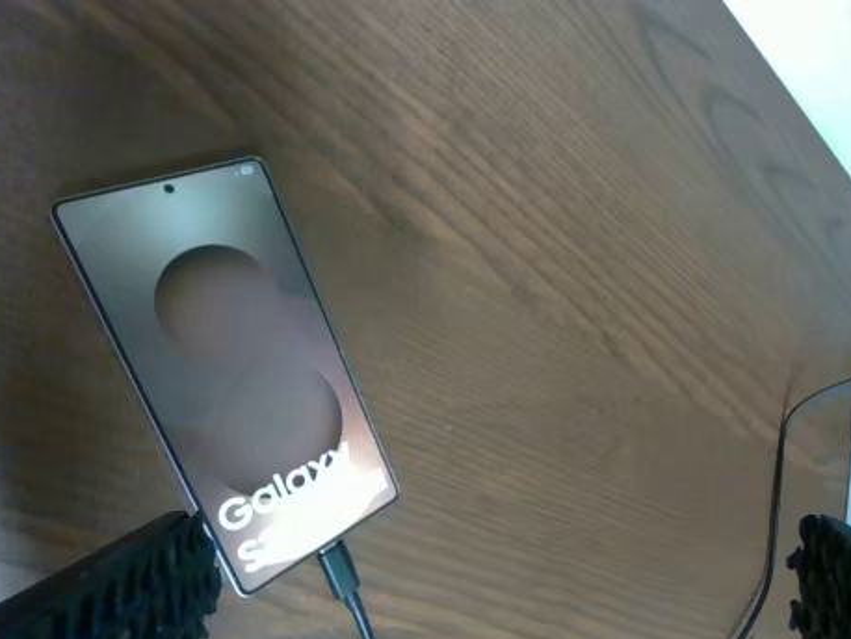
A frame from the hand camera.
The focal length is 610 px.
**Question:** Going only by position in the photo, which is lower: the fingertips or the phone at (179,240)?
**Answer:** the fingertips

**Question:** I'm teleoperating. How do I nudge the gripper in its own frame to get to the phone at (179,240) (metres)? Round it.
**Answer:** left 0.13, up 0.00, forward 0.15

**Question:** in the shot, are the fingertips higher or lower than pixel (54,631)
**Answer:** higher

